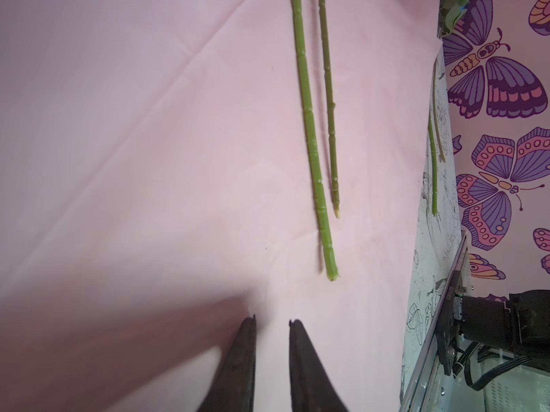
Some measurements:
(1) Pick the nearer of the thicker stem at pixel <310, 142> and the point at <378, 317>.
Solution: The nearer one is the thicker stem at pixel <310, 142>.
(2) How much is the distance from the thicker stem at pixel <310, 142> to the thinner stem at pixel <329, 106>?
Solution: Approximately 3.2 cm.
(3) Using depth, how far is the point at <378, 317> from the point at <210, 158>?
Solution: Close to 17.3 cm.
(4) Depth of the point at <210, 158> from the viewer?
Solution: Depth: 8.6 cm.
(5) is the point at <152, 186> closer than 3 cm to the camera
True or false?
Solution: false
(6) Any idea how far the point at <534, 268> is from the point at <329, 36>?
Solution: That's roughly 73.2 cm.
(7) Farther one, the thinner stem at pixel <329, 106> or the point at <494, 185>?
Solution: The point at <494, 185> is the farther one.
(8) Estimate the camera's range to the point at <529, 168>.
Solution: Around 52.1 cm.
